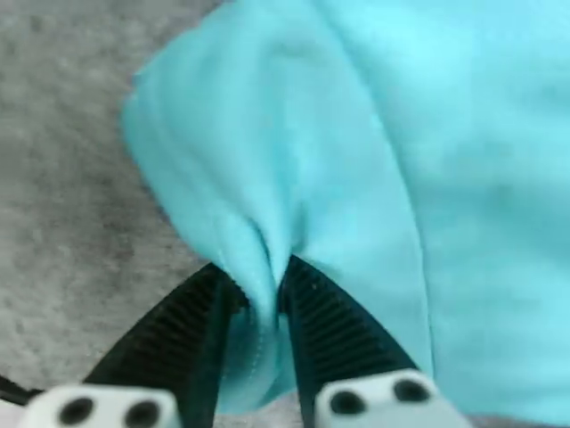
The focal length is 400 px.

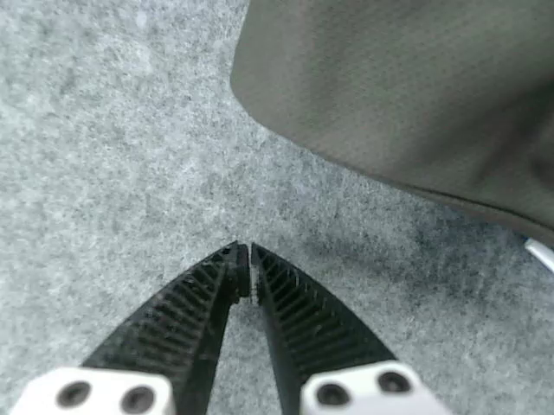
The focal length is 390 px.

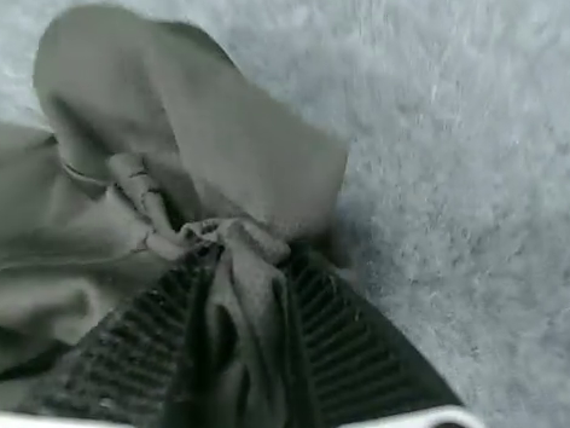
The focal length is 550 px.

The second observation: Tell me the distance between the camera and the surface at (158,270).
Approximately 13.3 cm.
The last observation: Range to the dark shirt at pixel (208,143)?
Approximately 13.6 cm.
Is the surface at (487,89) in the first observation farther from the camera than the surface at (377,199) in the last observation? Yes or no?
No.
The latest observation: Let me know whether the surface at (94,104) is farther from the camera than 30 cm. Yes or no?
No.
